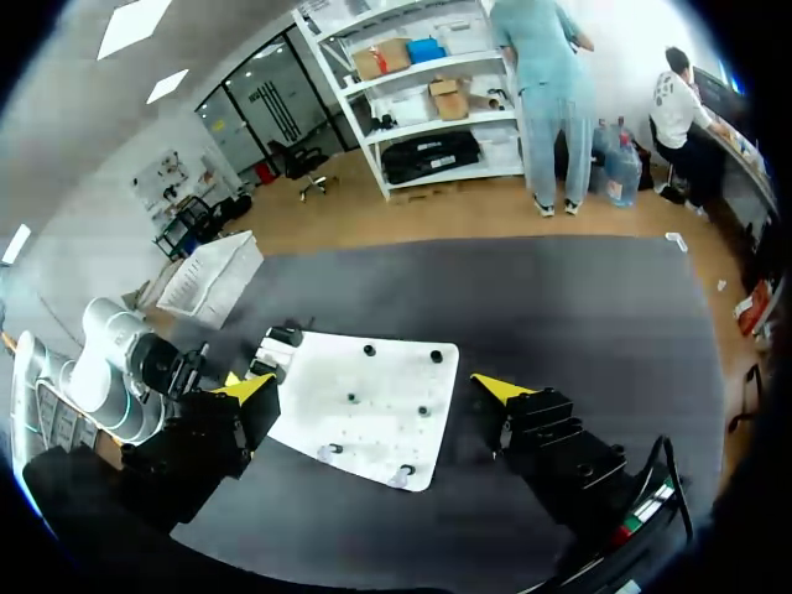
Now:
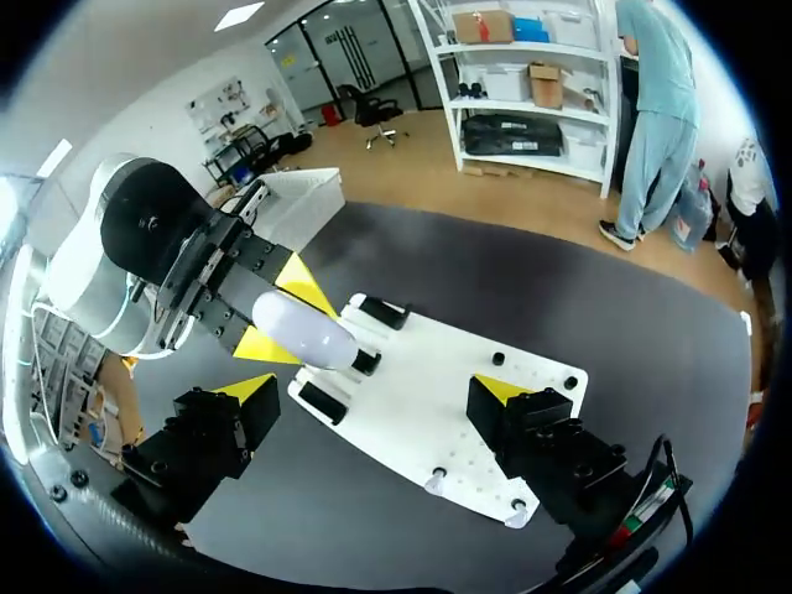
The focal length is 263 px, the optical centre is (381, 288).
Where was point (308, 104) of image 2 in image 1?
[243, 166]
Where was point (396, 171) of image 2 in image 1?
[330, 216]
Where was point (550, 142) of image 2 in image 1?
[466, 151]
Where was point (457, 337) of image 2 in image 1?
[339, 342]
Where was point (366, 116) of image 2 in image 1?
[295, 169]
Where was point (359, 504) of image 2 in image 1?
[288, 489]
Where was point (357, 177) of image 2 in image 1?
[292, 230]
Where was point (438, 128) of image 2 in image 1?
[363, 165]
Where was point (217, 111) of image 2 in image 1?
[159, 186]
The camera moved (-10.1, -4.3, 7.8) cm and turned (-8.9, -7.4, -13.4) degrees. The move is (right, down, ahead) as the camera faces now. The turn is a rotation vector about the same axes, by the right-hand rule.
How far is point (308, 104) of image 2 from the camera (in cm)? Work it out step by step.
Match in image 1: (243, 166)
Lens distortion: too large to triangulate
Estimated depth ~ 379.5 cm
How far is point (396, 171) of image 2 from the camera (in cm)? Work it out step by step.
Match in image 1: (330, 216)
Lens distortion: too large to triangulate
Estimated depth ~ 208.7 cm
